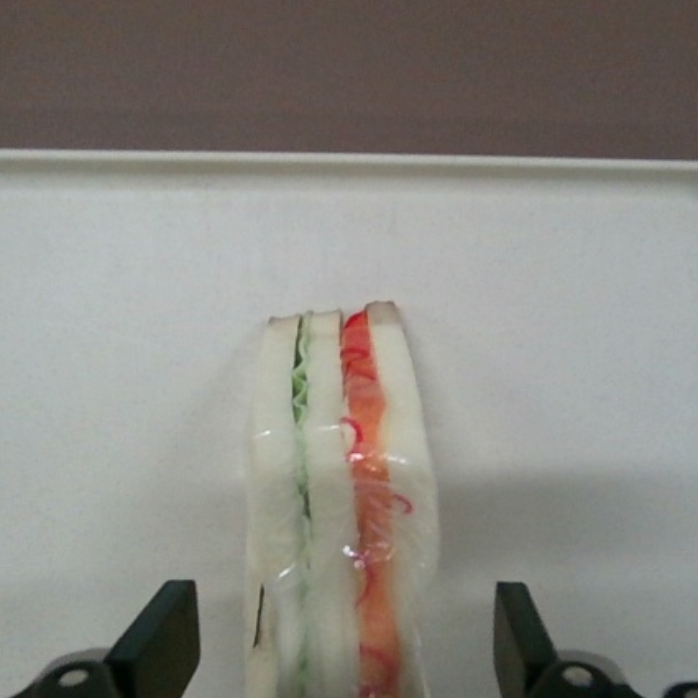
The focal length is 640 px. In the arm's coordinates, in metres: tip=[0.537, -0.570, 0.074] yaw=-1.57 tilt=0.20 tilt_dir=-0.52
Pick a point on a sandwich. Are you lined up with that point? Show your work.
Sandwich: pixel (340, 570)
Where the gripper would land: (349, 601)
Error right in the picture ≈ -0.002 m
Error up in the picture ≈ 0.012 m
Picture right, in the arm's axes = (cos(yaw), sin(yaw)) = (cos(-1.57), sin(-1.57)) = (0.001, -1.000)
Picture up, in the arm's axes = (-sin(yaw), cos(yaw)) = (1.000, 0.001)
Move = error right * picture right + error up * picture up = -0.002 * (0.001, -1.000) + 0.012 * (1.000, 0.001) = (0.012, 0.002) m
New position = tip + move = (0.537, -0.570) + (0.012, 0.002) = (0.549, -0.568) m
Distance to move = sqrt(0.012^2 + 0.002^2) = 0.012 m
Lined up (within 0.02 m)? 0.012 < 0.02, so yes
